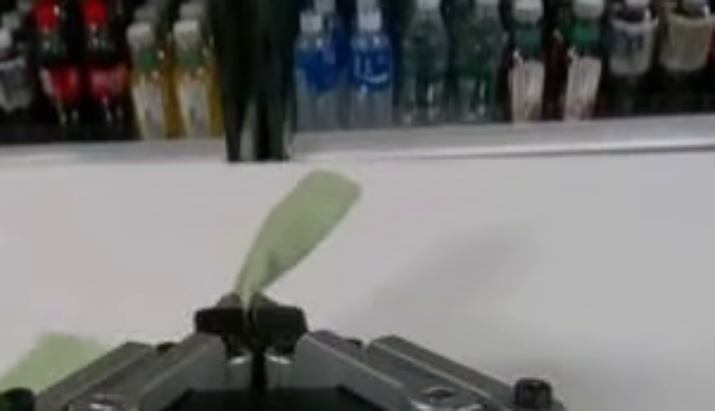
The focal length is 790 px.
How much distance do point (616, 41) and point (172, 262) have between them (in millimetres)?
925

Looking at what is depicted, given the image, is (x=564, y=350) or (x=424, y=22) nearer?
(x=564, y=350)

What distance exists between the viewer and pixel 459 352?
0.310m

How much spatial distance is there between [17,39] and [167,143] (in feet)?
0.938

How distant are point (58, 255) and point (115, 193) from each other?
0.170ft

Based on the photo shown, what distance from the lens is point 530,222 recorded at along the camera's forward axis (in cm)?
37.2

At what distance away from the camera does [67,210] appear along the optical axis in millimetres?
384

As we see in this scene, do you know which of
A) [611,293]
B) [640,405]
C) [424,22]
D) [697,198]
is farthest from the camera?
[424,22]

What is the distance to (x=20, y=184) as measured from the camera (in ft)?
1.318

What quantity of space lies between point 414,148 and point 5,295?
2.826 ft

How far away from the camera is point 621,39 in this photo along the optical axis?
1.124 metres

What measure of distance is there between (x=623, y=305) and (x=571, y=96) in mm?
886

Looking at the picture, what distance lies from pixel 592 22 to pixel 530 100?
133 mm

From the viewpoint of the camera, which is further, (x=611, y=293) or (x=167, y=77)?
(x=167, y=77)

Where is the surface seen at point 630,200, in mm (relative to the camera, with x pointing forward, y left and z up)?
(384, -122, 3)

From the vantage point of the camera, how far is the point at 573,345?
1.025ft

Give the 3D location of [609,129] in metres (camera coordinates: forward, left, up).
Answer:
(1.167, -0.346, 0.109)

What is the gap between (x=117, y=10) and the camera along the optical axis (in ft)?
3.741

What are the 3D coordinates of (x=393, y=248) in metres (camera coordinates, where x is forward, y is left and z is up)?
(0.358, -0.014, -0.018)

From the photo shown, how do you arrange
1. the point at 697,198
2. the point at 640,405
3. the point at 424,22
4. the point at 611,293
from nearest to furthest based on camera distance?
1. the point at 640,405
2. the point at 611,293
3. the point at 697,198
4. the point at 424,22

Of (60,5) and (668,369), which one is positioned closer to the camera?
(668,369)

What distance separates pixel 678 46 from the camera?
1136mm

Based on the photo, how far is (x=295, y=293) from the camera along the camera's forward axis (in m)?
0.335
